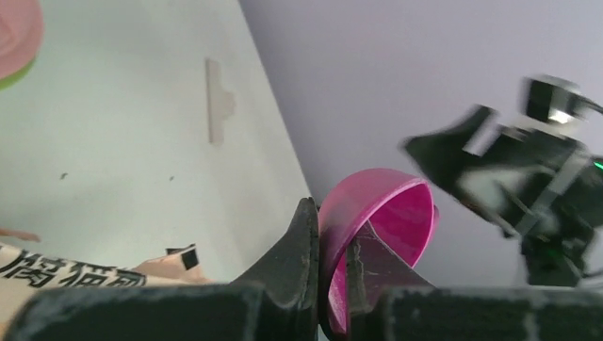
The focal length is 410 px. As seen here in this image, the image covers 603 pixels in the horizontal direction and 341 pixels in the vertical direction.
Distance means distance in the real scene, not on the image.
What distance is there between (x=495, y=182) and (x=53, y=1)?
0.496 m

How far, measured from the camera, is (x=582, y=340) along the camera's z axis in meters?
0.029

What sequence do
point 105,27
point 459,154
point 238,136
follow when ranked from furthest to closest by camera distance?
point 238,136 → point 105,27 → point 459,154

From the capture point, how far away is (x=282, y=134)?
83.7cm

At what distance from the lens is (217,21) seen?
2.421ft

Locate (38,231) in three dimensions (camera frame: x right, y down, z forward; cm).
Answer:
(-24.0, 5.5, 39.4)

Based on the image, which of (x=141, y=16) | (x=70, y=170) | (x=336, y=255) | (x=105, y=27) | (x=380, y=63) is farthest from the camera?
(x=380, y=63)

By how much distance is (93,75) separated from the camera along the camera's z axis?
0.487 m

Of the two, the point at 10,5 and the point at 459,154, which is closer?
the point at 10,5

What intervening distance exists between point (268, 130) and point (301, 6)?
27.4 cm

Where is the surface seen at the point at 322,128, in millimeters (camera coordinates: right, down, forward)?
(49, -93, 893)

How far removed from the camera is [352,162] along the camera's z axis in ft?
2.917

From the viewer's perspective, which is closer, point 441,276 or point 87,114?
point 87,114

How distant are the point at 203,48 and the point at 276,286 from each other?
66.4cm

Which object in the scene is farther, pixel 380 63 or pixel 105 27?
pixel 380 63

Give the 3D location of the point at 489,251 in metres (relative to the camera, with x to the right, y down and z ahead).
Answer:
(0.401, 0.174, 0.831)

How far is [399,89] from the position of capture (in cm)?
80.3

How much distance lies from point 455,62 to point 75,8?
0.614 m

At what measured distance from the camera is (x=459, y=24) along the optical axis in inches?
28.51

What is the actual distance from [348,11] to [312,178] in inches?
14.62

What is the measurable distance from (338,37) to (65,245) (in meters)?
0.616

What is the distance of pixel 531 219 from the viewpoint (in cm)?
34.0

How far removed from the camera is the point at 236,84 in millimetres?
737
